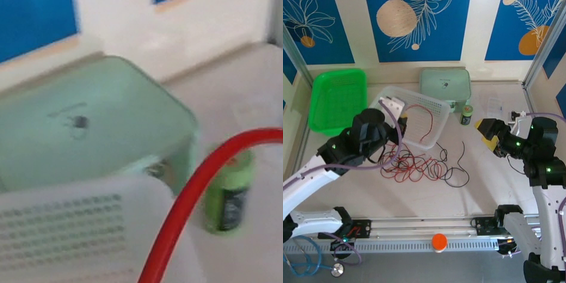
lens-to-spot at (48,123) distance: 582 mm
camera depth of the spot at (33,244): 492 mm
camera depth of the spot at (15,234): 483 mm
real distance the spot at (80,7) to the spot at (48,123): 173 mm
the spot at (140,53) camera distance: 755 mm
lens-to-spot at (80,7) distance: 649 mm
